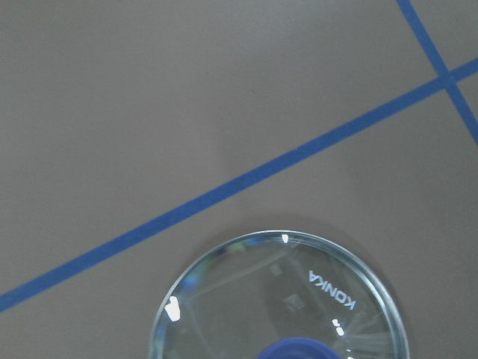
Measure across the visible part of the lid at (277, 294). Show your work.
True span ≈ 15.7 cm
Edge pixels: (167, 294), (389, 294)
Span in the image = 389 - 167 = 222 px
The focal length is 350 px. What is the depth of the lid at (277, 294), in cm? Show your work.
Depth = focal length * true span / span in the image = 350 * 15.7 / 222 = 24.8 cm
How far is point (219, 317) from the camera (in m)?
0.240
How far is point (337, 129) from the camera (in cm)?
25.9
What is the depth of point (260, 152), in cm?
25.3
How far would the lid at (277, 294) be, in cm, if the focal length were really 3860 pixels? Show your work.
Depth = focal length * true span / span in the image = 3860 * 15.7 / 222 = 273.0 cm
